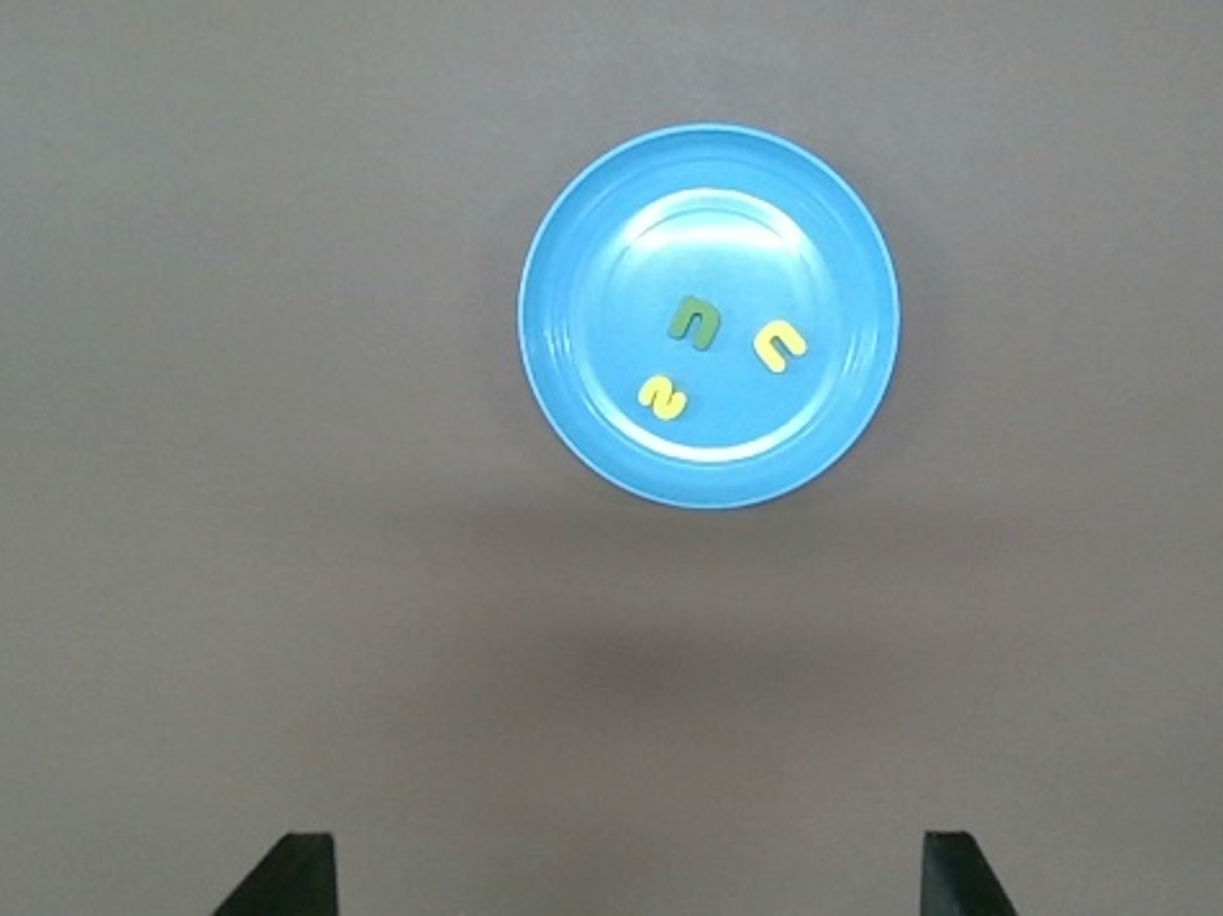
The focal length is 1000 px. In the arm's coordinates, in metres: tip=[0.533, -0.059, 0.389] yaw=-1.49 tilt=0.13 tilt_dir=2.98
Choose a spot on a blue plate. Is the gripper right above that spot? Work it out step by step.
Blue plate: at (588, 404)
Where the gripper would land: (698, 440)
Gap right in the picture ≈ -0.059 m
Gap up in the picture ≈ 0.021 m
Picture right, in the arm's axes = (cos(yaw), sin(yaw)) = (cos(-1.49), sin(-1.49)) = (0.081, -0.997)
Picture up, in the arm's axes = (-sin(yaw), cos(yaw)) = (0.997, 0.081)
Move = gap right × picture right + gap up × picture up = -0.059 × (0.081, -0.997) + 0.021 × (0.997, 0.081) = (0.016, 0.061) m
Goal = tip + move = (0.533, -0.059) + (0.016, 0.061) = (0.549, 0.002) m
Length of the move = √(0.016² + 0.061²) = 0.063 m
Lined up (within 0.02 m)? 0.063 ≥ 0.02, so no
